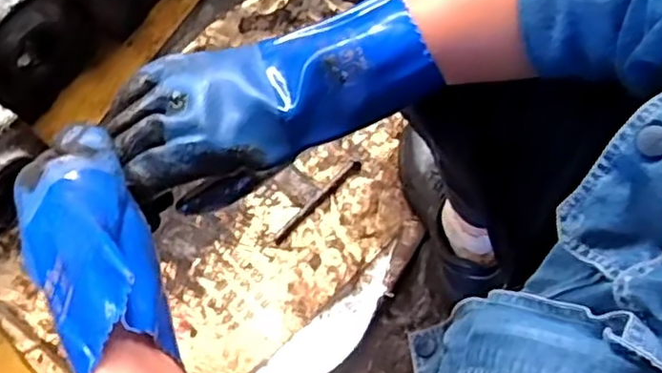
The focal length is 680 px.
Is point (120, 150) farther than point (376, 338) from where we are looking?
No

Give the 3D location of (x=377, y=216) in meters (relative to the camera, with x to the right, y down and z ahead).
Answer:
(0.059, 0.038, 0.877)

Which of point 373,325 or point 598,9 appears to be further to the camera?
point 373,325

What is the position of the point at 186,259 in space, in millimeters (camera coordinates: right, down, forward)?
(-184, 92, 857)

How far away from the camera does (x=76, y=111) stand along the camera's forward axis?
89.5cm

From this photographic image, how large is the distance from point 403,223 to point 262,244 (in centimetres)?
18.4

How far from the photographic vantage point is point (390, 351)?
836 mm

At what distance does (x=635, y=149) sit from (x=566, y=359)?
4.13 inches

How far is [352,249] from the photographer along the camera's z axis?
0.865 meters

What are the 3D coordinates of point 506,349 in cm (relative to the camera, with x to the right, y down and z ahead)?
(9.0, 8.4, 35.0)

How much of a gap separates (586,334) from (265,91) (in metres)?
0.256

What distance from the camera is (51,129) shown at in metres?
0.890

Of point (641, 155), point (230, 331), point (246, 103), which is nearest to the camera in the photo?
point (641, 155)

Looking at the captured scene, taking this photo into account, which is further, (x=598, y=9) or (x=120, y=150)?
(x=120, y=150)

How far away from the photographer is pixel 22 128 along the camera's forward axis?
2.539 feet

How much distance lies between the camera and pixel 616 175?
335 millimetres

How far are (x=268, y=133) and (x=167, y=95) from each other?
75mm

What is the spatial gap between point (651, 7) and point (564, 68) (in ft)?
0.290

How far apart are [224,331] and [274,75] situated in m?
0.443

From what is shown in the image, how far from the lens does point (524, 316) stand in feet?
1.183

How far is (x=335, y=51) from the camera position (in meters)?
0.457

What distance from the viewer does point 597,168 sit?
340 millimetres

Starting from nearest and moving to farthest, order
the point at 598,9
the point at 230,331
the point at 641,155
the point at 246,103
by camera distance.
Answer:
the point at 641,155 → the point at 598,9 → the point at 246,103 → the point at 230,331
